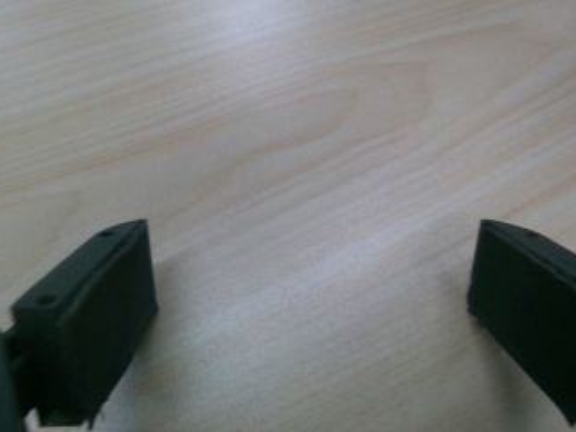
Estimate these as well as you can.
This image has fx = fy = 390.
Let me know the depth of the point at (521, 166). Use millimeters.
125 mm

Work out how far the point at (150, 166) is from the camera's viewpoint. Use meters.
0.120 m

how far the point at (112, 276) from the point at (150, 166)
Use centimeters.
5.6 cm

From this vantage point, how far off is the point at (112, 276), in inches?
2.8 in

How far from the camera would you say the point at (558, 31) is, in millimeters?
157 mm

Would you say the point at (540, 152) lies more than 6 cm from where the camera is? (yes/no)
yes

